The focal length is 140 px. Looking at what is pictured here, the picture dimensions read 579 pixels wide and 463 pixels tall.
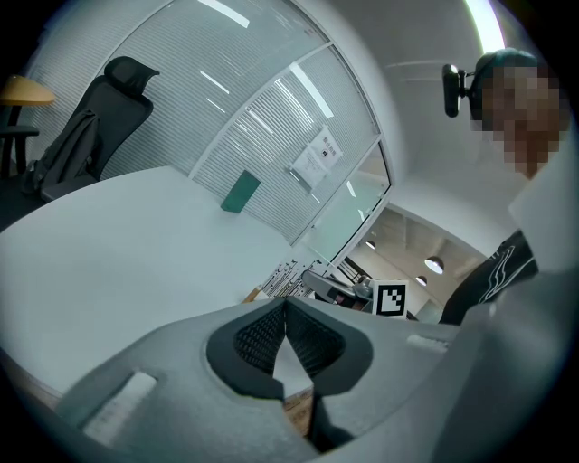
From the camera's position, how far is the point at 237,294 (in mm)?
305

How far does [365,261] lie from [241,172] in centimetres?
551.3

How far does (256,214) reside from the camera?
1.106m

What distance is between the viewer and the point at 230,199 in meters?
0.727

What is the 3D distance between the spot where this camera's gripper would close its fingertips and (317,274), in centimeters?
15.6

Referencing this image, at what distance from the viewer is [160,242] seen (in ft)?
0.810

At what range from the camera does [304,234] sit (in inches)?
56.33

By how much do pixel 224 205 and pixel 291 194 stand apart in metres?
0.611

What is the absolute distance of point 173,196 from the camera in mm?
444

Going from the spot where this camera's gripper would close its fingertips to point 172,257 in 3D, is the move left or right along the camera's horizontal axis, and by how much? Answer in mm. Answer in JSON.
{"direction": "left", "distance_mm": 262}

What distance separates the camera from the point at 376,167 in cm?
158.7

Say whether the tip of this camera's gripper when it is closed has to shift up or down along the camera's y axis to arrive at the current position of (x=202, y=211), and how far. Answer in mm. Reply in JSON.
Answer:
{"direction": "up", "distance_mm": 132}

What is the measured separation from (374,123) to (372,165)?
54.0 centimetres

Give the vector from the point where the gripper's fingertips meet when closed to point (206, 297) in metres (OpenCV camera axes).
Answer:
(-0.171, 0.085, 0.127)

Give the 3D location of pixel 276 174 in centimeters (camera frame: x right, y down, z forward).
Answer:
(-8.4, -42.9, 101.9)

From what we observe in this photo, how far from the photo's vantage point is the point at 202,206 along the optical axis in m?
0.570

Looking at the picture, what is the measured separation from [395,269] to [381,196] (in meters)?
3.847

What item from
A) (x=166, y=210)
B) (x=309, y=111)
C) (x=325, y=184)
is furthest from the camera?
(x=325, y=184)

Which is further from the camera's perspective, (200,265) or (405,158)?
(405,158)

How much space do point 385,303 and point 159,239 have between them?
1.537 ft

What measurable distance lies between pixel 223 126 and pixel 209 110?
0.137 meters

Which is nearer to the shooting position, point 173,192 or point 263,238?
point 173,192

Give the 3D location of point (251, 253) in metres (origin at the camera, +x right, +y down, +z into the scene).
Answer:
(-0.144, 0.101, 0.543)

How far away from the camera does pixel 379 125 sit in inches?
45.14

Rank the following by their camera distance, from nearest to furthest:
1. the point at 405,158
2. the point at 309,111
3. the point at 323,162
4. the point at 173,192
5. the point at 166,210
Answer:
the point at 166,210 → the point at 173,192 → the point at 309,111 → the point at 323,162 → the point at 405,158

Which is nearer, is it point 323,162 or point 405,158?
point 323,162

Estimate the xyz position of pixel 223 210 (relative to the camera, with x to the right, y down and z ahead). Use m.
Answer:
(-0.364, -0.107, 0.729)
